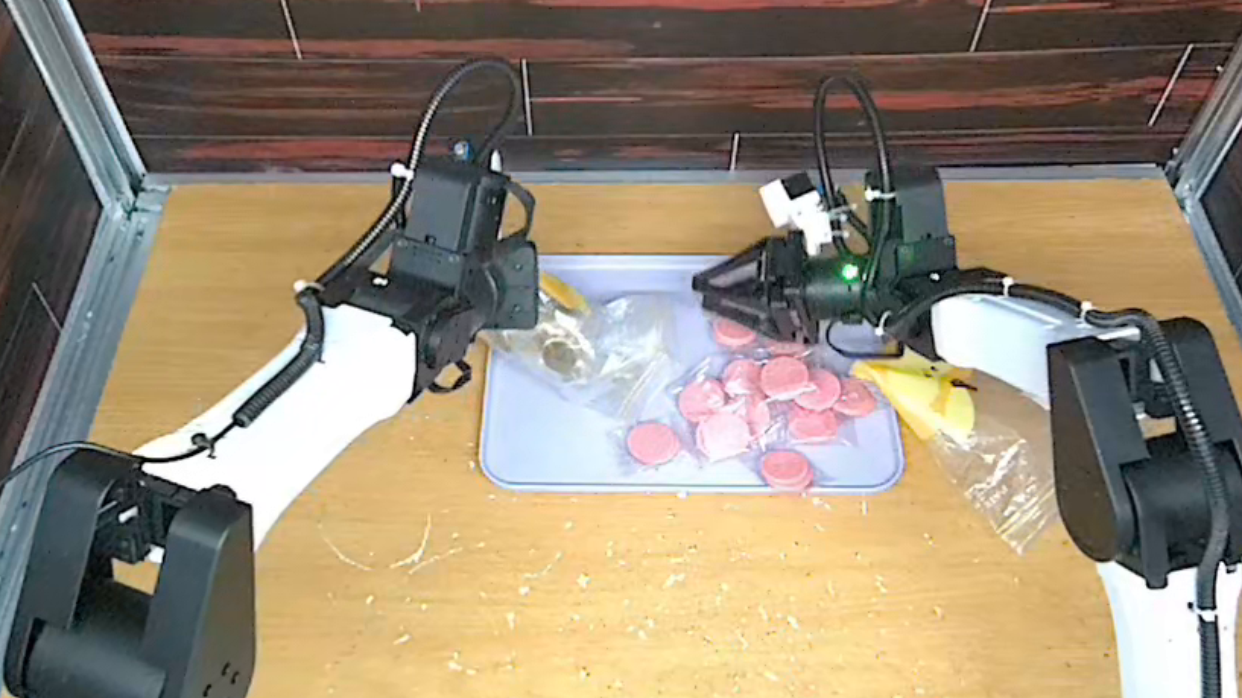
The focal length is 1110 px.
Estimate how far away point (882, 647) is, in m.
0.900
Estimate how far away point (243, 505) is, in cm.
49.4
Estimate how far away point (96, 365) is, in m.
1.092
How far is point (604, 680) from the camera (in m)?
0.881
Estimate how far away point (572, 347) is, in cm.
94.8
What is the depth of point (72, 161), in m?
1.182
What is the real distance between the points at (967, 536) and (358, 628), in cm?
51.8
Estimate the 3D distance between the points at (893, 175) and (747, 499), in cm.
31.2
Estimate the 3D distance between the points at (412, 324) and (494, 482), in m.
0.360
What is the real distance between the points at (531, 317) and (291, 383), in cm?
28.8
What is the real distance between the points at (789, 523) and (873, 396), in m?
0.140
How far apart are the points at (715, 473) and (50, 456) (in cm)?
62.0
